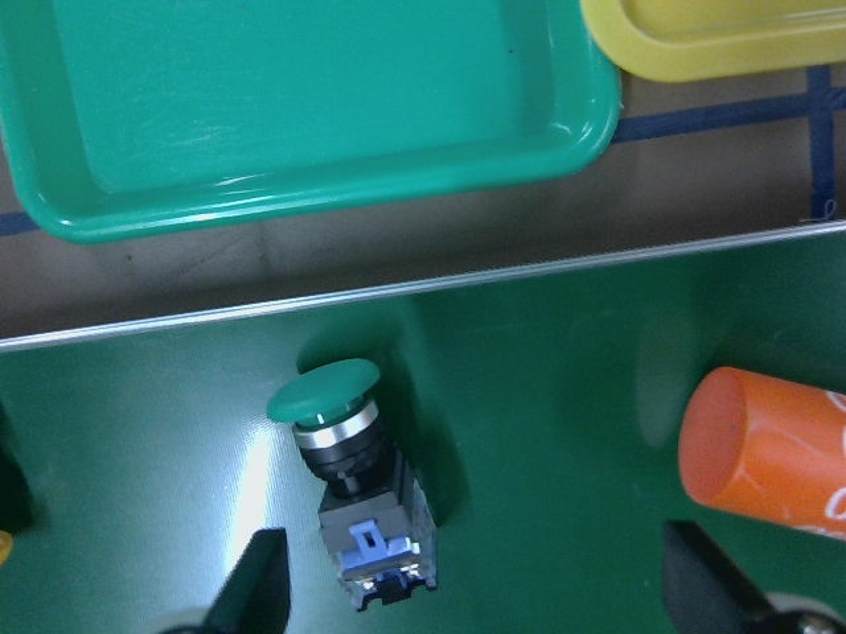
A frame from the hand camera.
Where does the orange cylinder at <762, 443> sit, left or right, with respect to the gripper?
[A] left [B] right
B
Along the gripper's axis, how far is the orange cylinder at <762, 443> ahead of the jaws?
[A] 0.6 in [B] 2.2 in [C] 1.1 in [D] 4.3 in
C
